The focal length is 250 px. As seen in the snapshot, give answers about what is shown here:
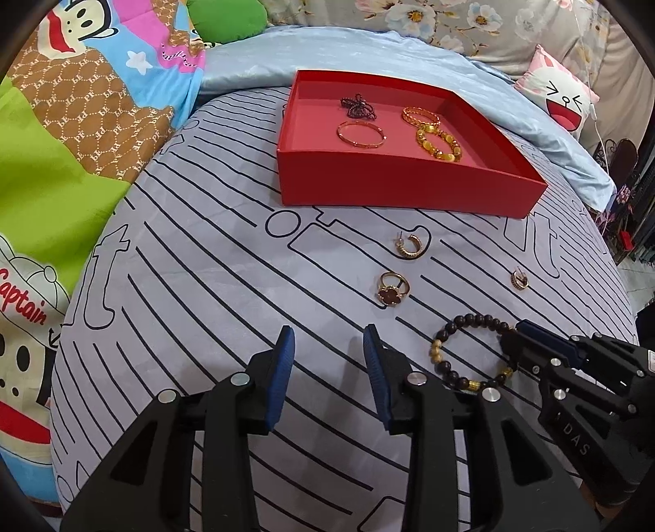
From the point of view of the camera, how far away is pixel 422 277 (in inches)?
6.27

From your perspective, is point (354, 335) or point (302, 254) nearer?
point (354, 335)

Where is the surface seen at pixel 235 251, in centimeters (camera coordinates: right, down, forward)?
(-6.2, -1.0, 16.0)

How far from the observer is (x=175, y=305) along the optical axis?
0.136m

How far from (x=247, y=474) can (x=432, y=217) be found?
0.658ft

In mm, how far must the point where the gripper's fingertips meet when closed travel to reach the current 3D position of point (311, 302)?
23

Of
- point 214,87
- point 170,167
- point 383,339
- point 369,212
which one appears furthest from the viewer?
point 214,87

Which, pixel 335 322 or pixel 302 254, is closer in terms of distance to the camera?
pixel 335 322

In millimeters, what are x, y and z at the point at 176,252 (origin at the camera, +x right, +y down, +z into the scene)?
(-108, -9, 156)

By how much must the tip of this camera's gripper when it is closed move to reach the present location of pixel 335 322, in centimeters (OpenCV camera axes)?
(0.5, -0.3, 1.0)

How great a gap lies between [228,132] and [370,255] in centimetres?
22.1

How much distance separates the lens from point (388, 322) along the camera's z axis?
0.465 ft

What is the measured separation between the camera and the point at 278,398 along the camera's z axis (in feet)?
0.255

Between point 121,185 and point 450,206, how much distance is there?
0.337 metres

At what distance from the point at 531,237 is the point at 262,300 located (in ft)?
0.820

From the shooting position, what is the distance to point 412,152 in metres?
0.239

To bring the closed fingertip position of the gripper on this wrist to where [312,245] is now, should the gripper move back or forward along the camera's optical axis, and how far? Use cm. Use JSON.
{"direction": "forward", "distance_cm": 3.6}

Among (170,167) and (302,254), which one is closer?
(302,254)

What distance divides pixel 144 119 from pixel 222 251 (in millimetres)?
284

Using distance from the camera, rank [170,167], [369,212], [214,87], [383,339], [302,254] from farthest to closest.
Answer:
[214,87]
[170,167]
[369,212]
[302,254]
[383,339]

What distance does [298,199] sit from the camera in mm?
177

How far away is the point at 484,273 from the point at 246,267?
0.556ft

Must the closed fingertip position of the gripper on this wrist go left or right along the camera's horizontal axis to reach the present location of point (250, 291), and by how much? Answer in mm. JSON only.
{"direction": "left", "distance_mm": 46}

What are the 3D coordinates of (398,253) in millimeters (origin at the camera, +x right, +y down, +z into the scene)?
(49, -9, 168)

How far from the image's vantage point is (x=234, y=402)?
2.52 inches

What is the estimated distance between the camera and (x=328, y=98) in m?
0.304

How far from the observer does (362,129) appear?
0.259 m
